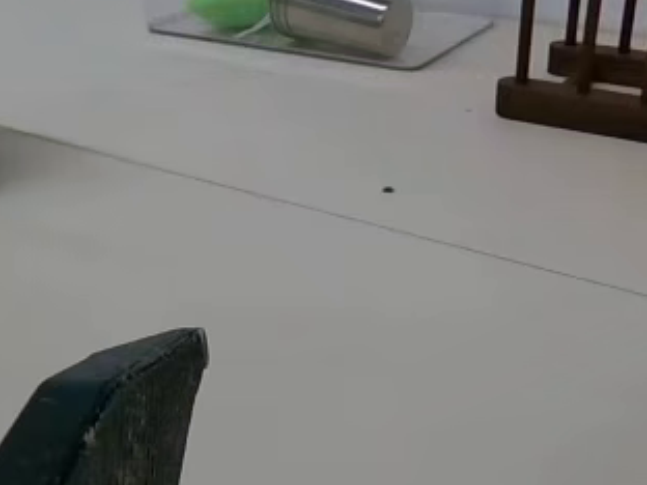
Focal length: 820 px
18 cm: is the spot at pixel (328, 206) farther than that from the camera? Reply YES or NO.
YES
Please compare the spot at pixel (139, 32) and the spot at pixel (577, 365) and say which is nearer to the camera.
The spot at pixel (577, 365)
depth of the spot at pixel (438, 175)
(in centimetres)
Roughly 39.3 cm
